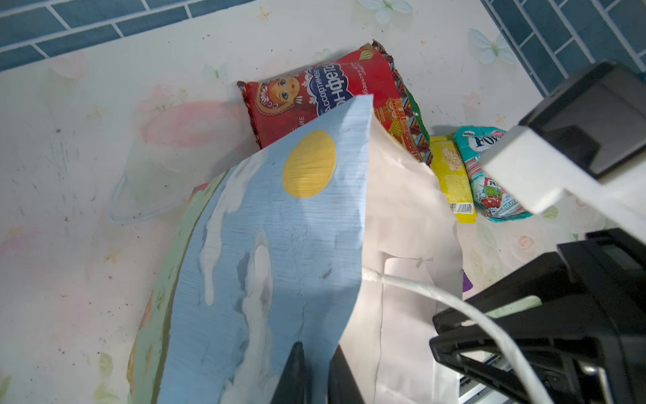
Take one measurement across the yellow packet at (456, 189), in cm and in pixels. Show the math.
Physical size ≈ 14.8 cm
Opposite edges: (435, 136), (469, 222)
Apparent size = √((469 - 435)² + (222 - 136)²) = 92 px
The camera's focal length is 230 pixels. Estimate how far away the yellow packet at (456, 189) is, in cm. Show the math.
Depth = focal length × physical size / apparent size = 230 × 14.8 / 92 = 37.0 cm
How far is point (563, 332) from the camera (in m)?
0.104
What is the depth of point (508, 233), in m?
0.392
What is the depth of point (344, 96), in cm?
32.1
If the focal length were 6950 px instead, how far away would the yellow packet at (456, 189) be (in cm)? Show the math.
Depth = focal length × physical size / apparent size = 6950 × 14.8 / 92 = 1118.0 cm
